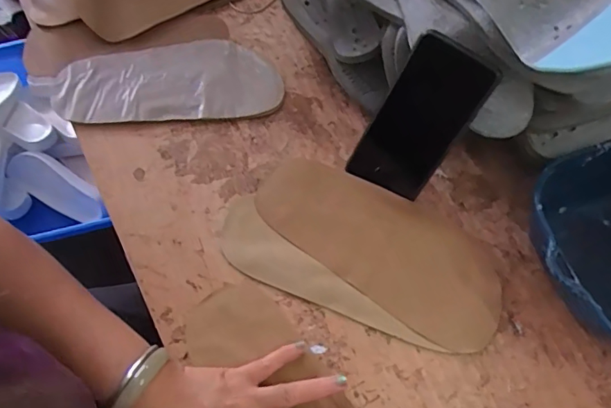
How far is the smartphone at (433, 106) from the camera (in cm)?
46.0
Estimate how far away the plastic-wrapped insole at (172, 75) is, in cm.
57.0
